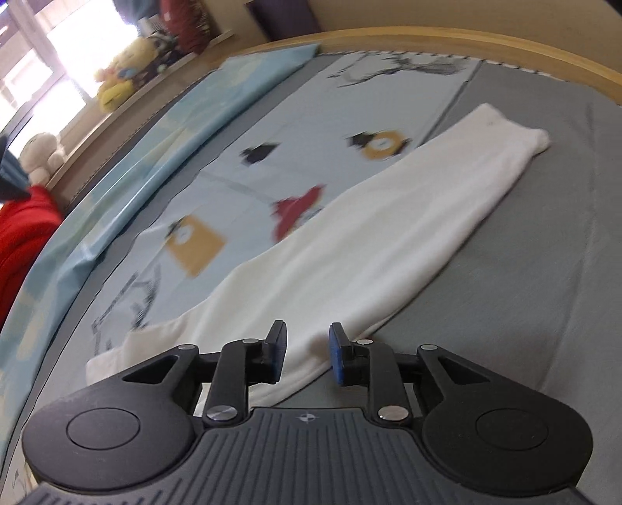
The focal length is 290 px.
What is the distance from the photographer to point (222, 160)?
45.6 centimetres

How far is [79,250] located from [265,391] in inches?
21.15

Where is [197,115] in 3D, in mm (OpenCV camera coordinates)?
(-276, -365, 635)

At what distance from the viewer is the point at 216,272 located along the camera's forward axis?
310 mm

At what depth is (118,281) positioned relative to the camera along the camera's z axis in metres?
0.40

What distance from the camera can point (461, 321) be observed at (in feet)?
0.60

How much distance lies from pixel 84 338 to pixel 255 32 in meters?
1.27

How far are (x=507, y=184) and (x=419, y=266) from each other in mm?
126

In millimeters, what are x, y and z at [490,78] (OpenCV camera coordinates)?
(281, -279, 317)

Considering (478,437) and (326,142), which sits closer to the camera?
(478,437)

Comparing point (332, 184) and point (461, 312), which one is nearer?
point (461, 312)

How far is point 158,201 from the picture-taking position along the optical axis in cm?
48.0

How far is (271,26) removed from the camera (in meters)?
0.87

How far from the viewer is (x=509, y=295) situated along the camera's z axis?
17.4 centimetres

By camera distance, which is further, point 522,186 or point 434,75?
point 434,75

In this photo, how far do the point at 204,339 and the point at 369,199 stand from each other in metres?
0.21

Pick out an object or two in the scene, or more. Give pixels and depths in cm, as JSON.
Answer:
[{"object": "garment", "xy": [388, 232], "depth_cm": 24.6}, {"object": "grey sheet", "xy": [544, 272], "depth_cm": 16.7}]

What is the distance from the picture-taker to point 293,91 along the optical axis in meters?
0.52
